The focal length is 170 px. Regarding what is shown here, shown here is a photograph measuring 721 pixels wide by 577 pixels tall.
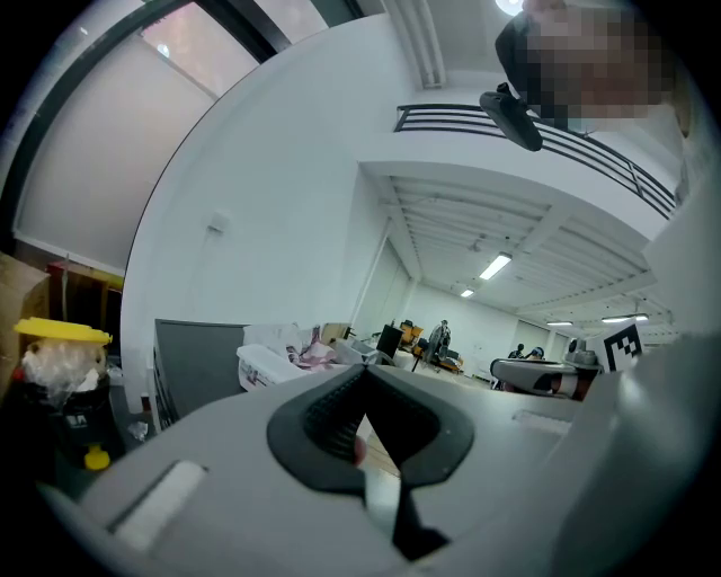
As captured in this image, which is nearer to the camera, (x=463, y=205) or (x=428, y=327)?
(x=463, y=205)

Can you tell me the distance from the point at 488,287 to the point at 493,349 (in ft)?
7.541

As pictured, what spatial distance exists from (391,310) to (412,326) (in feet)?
3.781

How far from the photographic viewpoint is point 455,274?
4058mm

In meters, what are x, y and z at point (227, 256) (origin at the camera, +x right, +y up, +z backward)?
(-0.740, 0.165, -0.793)

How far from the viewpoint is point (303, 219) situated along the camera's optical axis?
1162mm

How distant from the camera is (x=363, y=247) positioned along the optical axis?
2031 millimetres

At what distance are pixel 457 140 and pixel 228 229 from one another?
1797 mm

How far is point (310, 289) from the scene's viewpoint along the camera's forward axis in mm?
1463

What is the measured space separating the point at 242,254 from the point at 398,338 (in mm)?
2844

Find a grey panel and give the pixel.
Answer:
(197, 362)

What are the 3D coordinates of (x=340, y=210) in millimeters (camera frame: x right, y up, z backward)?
(-187, 689, -1462)

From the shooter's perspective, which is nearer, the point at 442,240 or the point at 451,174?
the point at 451,174

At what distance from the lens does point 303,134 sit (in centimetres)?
87.8

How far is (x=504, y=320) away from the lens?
14.822 feet

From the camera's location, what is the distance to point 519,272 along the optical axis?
2.401 meters

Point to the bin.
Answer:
(62, 333)

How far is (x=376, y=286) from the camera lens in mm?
3152

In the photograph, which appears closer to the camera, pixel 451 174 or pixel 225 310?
pixel 225 310
